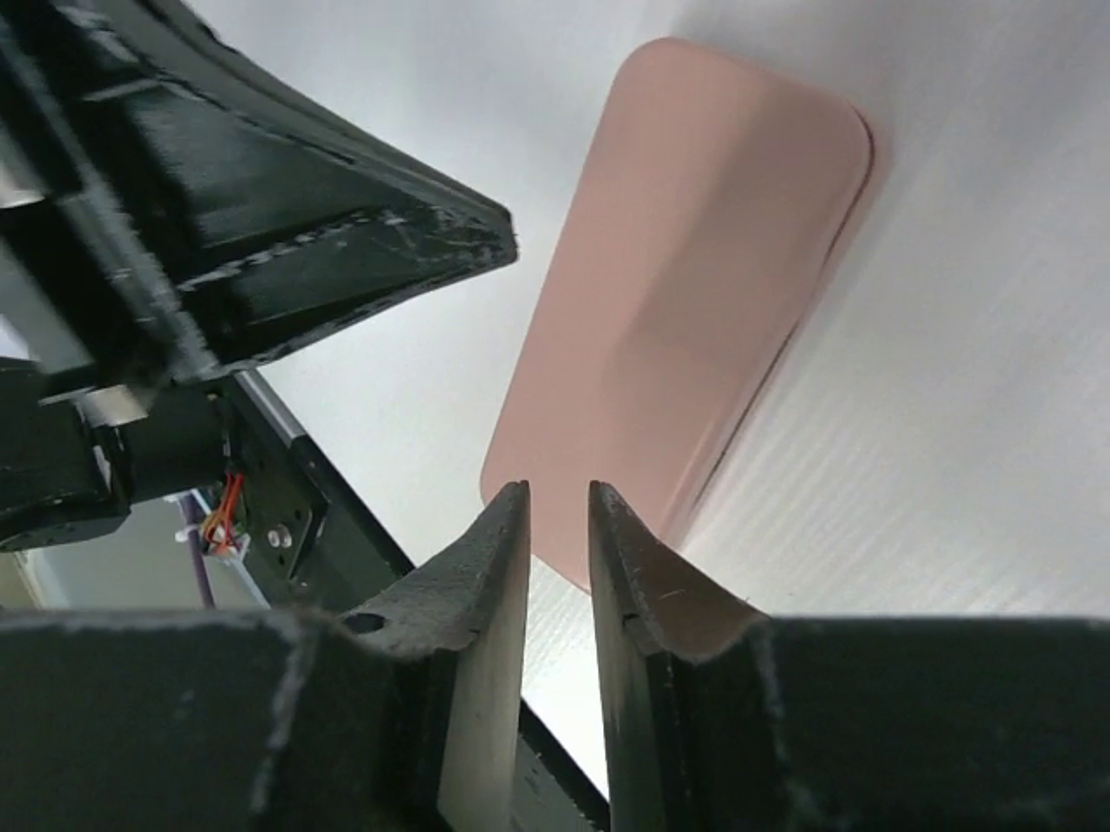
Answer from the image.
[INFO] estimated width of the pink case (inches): 3
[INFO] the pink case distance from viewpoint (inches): 7
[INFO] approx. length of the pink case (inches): 6
